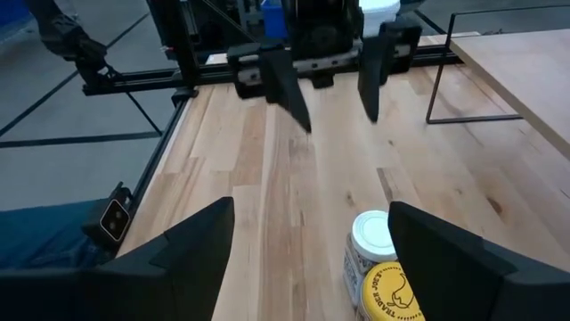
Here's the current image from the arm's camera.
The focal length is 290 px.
the lid at pixel x=372, y=244 along-axis distance ahead of gripper: 10.0 centimeters
the lid at pixel x=372, y=244 left-right offset from the jaws: right: 6.0 centimeters
